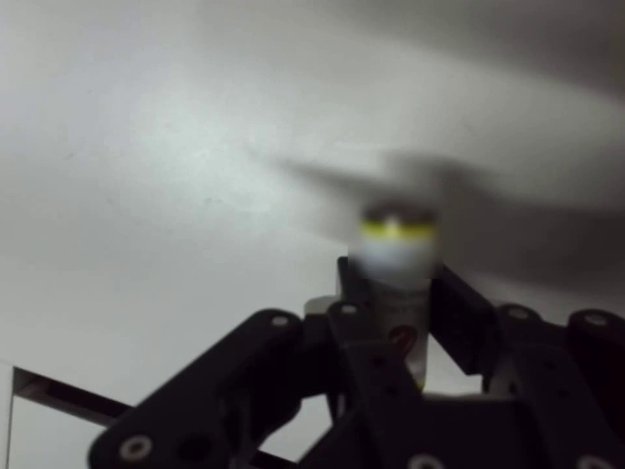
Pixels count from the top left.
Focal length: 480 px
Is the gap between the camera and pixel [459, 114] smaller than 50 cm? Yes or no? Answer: yes
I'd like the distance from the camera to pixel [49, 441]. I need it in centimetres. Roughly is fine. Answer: about 29 cm
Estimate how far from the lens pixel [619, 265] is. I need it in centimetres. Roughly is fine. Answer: about 21 cm
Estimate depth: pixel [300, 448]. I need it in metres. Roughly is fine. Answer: about 0.26 m
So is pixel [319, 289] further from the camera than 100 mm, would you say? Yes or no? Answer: yes
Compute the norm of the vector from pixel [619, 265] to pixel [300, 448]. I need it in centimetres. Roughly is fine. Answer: about 18 cm
